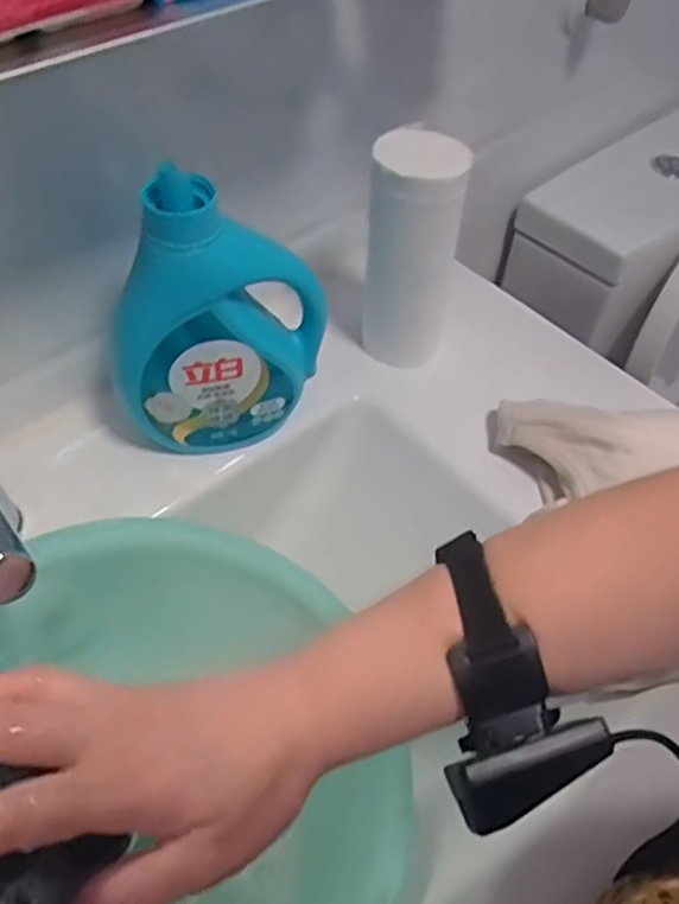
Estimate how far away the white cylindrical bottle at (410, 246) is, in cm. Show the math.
Edges: (426, 130), (384, 363)
True size ≈ 19.0 cm
Size in the image = √((426 − 384)² + (363 − 130)²) = 237 px
Focal length ≈ 720 px
Distance from the camera = focal length × true size ÷ size in the image = 720 × 19.0 ÷ 237 = 57.7 cm
